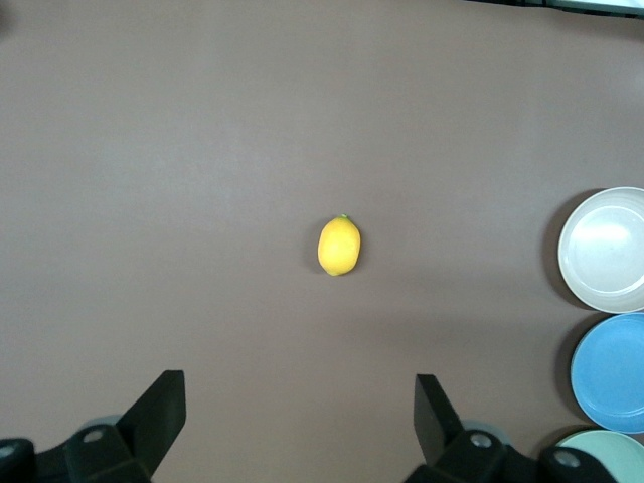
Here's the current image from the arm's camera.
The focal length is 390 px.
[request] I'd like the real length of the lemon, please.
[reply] 0.086 meters or so.
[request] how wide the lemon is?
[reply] roughly 0.060 meters
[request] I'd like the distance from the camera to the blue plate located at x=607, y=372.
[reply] That's 0.634 meters.
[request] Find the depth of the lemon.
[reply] That's 0.573 meters.
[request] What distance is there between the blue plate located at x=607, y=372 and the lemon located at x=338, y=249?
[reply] Around 0.491 meters, point to point.
